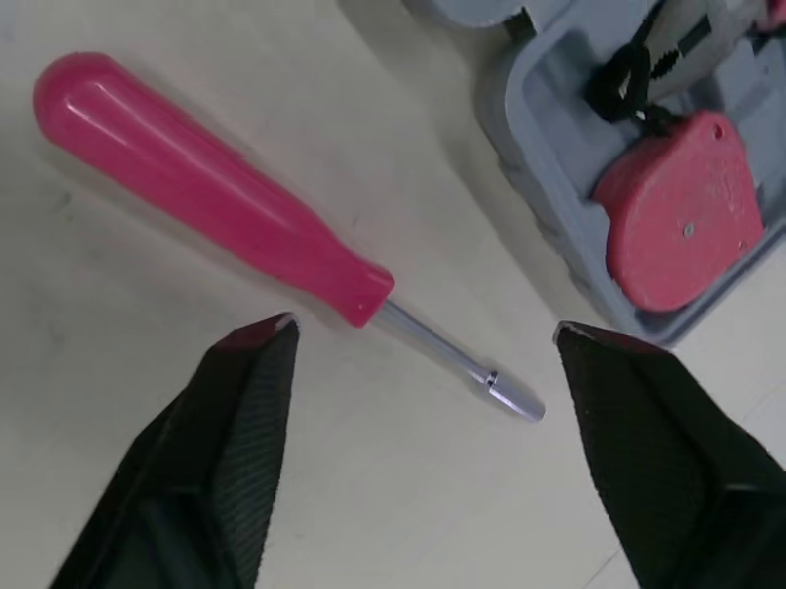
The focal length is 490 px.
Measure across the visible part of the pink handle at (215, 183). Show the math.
Physical size ≈ 1.9 cm
Opposite edges: (190, 224), (235, 153)
Size in the image = √((235 - 190)² + (224 - 153)²) = 84 px
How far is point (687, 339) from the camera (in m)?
0.20
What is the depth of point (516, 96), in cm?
11.8
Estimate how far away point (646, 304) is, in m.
0.16
